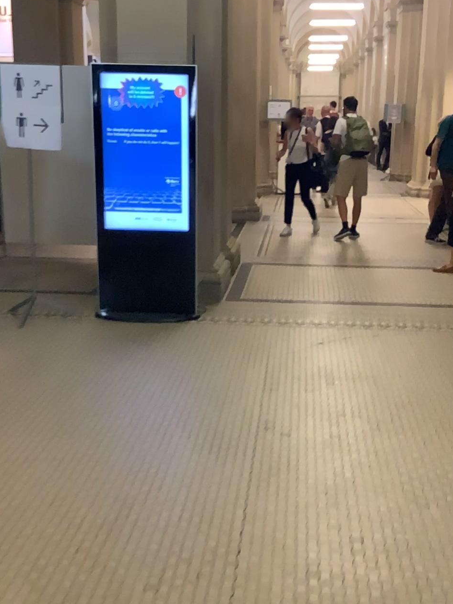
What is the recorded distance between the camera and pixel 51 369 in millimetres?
4376

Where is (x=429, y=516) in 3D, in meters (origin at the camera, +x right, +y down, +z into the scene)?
(0.76, 0.80, 2.85)

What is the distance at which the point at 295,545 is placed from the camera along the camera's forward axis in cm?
267

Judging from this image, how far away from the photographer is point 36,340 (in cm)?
485

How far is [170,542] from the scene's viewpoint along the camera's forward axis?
2.69 m

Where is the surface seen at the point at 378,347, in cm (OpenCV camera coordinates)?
(94, 28, 471)

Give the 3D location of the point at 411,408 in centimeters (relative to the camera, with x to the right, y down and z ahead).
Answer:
(93, 54, 387)

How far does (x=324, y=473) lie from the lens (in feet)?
10.5

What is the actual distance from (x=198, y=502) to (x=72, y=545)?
20.4 inches

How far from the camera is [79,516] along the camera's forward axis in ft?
9.37

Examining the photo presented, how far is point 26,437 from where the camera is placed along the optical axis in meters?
3.52

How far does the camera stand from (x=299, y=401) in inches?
155

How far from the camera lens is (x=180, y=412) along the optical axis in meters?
3.81
